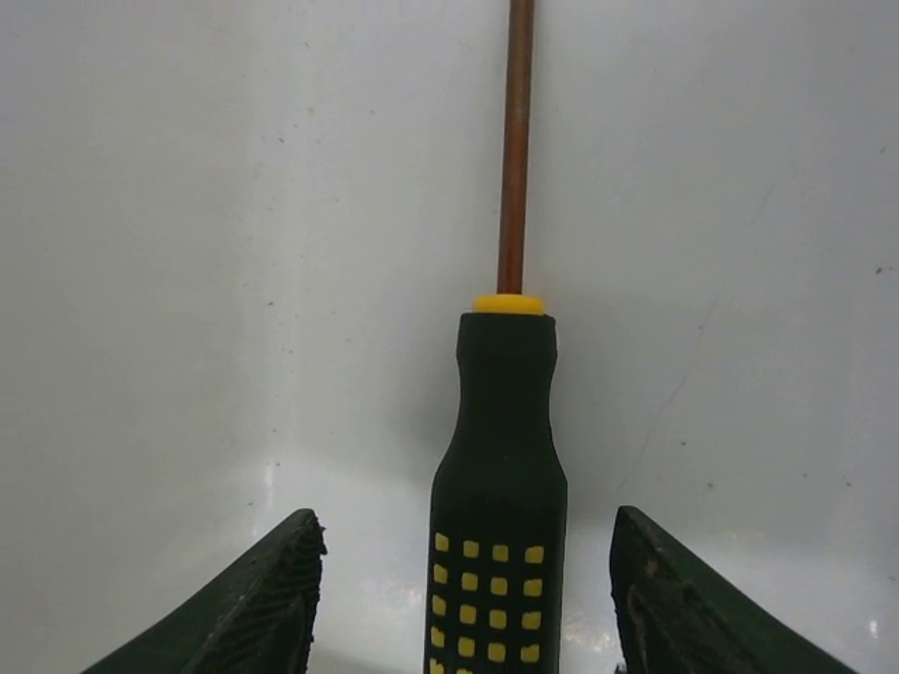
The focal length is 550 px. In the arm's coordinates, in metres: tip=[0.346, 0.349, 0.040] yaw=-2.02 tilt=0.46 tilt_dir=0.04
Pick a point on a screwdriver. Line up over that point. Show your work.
Screwdriver: at (499, 450)
Spot straight below the gripper: (466, 538)
Error right in the image: about 0.005 m
Error up in the image: about 0.016 m
Image right, in the arm's axes = (cos(yaw), sin(yaw)) = (cos(-2.02), sin(-2.02)) = (-0.434, -0.901)
Image up, in the arm's axes = (-sin(yaw), cos(yaw)) = (0.901, -0.434)
Move = error right * image right + error up * image up = 0.005 * (-0.434, -0.901) + 0.016 * (0.901, -0.434) = (0.012, -0.011) m
New position = tip + move = (0.346, 0.349) + (0.012, -0.011) = (0.358, 0.338) m
Distance to move = sqrt(0.012^2 + (-0.011)^2) = 0.016 m
Lined up before moving (within 0.02 m)? 0.016 < 0.02, so yes
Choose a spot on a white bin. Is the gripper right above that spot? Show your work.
White bin: at (197, 212)
Spot straight below the gripper: (466, 538)
Error right in the image: about -0.075 m
Error up in the image: about 0.065 m
Image right, in the arm's axes = (cos(yaw), sin(yaw)) = (cos(-2.02), sin(-2.02)) = (-0.434, -0.901)
Image up, in the arm's axes = (-sin(yaw), cos(yaw)) = (0.901, -0.434)
Move = error right * image right + error up * image up = -0.075 * (-0.434, -0.901) + 0.065 * (0.901, -0.434) = (0.091, 0.039) m
New position = tip + move = (0.346, 0.349) + (0.091, 0.039) = (0.437, 0.388) m
Distance to move = sqrt(0.091^2 + 0.039^2) = 0.099 m
Lined up (within 0.02 m)? 0.099 >= 0.02, so no
